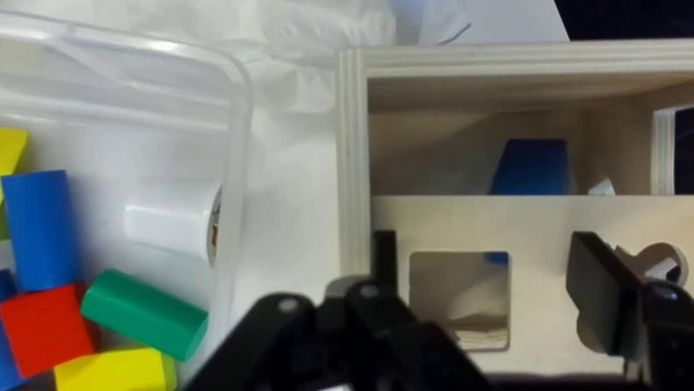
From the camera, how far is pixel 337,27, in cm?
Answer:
around 26.9 centimetres
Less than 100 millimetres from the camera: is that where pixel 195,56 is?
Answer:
no
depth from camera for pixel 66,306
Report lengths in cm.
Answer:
around 28.3 centimetres
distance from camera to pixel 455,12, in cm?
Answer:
around 29.6 centimetres
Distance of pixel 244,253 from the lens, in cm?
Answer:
around 30.8 centimetres
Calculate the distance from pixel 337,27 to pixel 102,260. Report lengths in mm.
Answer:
around 189 millimetres
